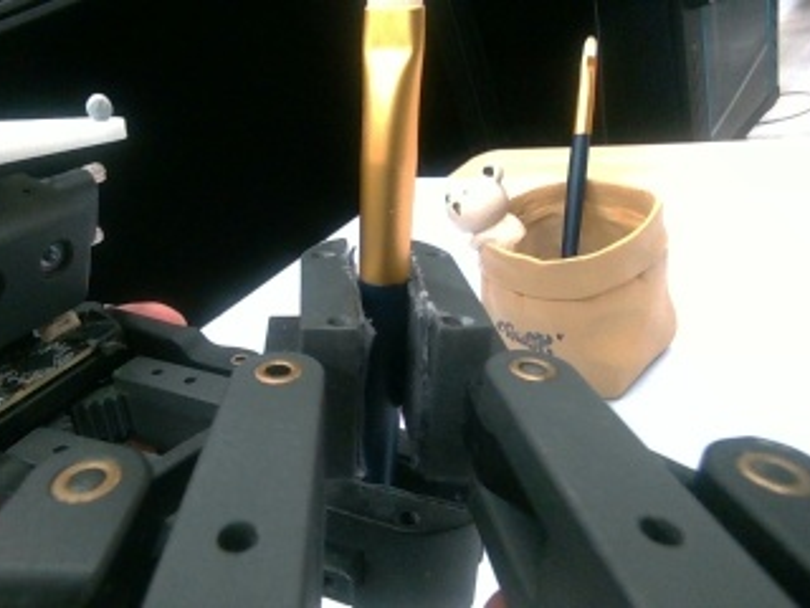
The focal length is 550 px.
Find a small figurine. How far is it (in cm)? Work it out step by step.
Location: (477, 201)
Endpoints: (469, 178), (493, 239)
Apparent size = √((493 - 469)² + (239 - 178)²) = 66 px
Actual size ≈ 2.8 cm
Distance from the camera = focal length · actual size / apparent size = 550 · 2.8 / 66 = 23.3 cm
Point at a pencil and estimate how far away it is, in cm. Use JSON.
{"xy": [585, 95], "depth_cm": 24.6}
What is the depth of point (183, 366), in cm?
14.0
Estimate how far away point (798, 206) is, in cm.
29.7
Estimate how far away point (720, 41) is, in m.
1.392
